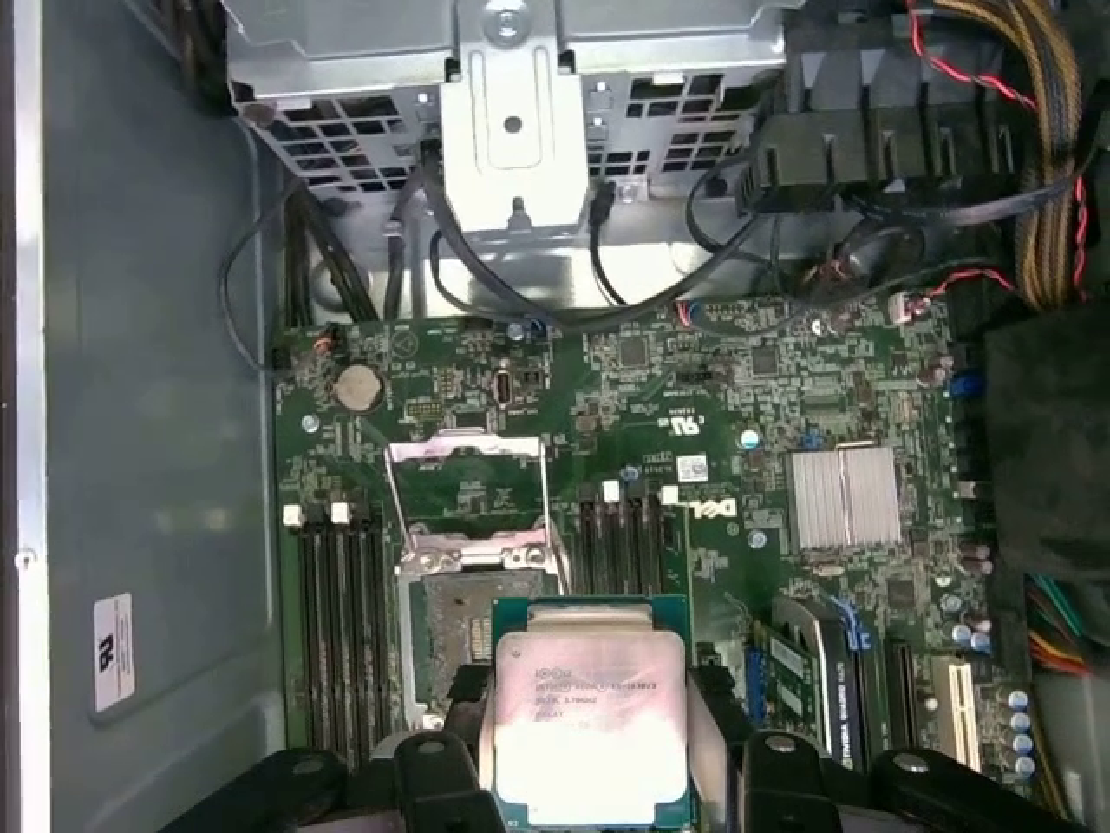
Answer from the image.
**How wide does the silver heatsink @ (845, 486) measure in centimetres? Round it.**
4 cm.

